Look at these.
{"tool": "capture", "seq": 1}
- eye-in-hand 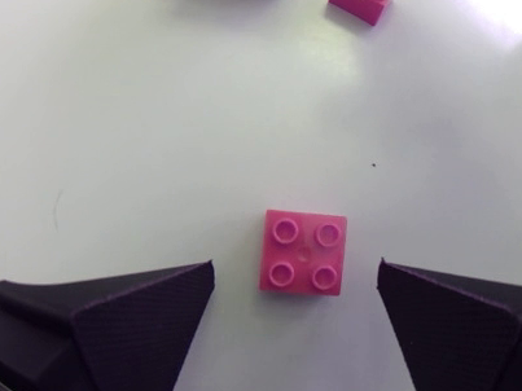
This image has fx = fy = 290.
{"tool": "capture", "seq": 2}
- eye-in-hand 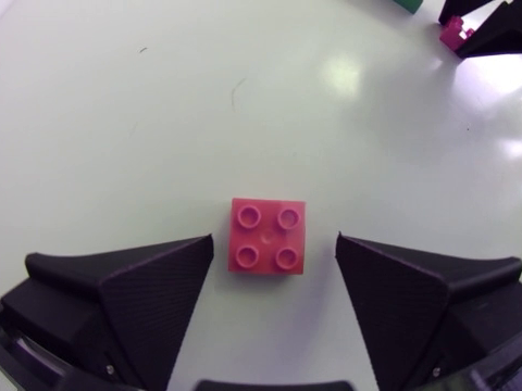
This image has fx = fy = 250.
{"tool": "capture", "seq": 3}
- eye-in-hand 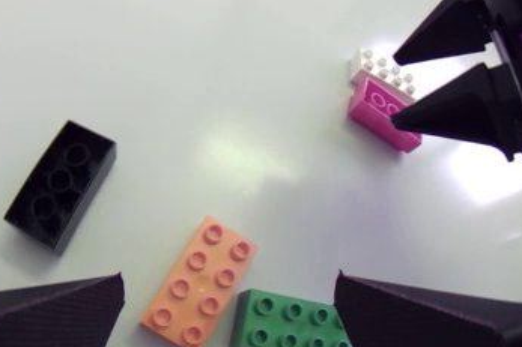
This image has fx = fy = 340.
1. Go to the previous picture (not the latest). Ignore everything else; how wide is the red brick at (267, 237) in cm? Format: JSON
{"estimate_cm": 3.0}
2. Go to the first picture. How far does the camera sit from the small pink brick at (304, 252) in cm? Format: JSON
{"estimate_cm": 10.8}
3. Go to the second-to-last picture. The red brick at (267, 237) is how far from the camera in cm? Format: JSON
{"estimate_cm": 9.7}
